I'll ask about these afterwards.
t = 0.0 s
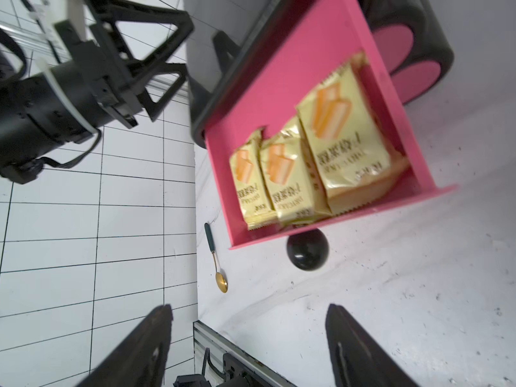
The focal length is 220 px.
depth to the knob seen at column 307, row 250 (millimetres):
153
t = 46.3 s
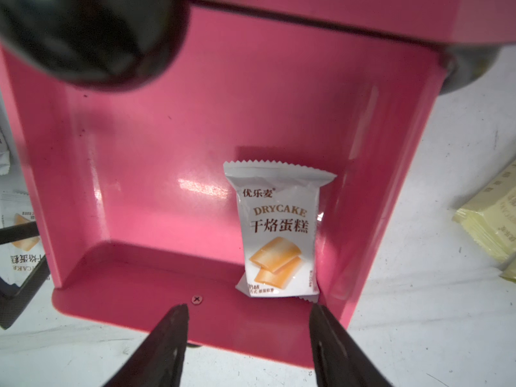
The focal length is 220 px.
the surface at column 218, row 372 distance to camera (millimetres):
219
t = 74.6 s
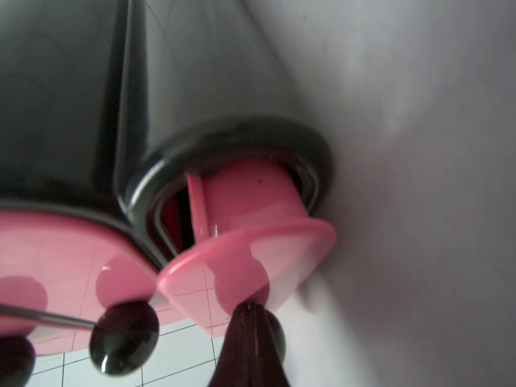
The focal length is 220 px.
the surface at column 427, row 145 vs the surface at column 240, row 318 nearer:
surface at column 427, row 145
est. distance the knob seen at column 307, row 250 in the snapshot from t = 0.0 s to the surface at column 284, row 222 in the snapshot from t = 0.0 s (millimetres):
34
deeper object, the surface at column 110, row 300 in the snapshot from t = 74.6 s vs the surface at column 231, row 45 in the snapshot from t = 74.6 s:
surface at column 110, row 300 in the snapshot from t = 74.6 s
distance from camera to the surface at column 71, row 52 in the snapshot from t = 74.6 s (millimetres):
64
